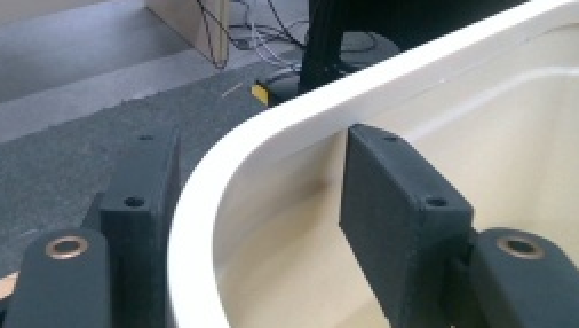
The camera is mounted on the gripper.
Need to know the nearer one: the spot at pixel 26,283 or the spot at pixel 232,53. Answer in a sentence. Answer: Between the spot at pixel 26,283 and the spot at pixel 232,53, the one closer to the camera is the spot at pixel 26,283.
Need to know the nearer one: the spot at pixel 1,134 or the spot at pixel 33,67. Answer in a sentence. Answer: Between the spot at pixel 1,134 and the spot at pixel 33,67, the one closer to the camera is the spot at pixel 1,134.
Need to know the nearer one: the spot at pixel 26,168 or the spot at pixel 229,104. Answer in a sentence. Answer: Between the spot at pixel 26,168 and the spot at pixel 229,104, the one closer to the camera is the spot at pixel 26,168.
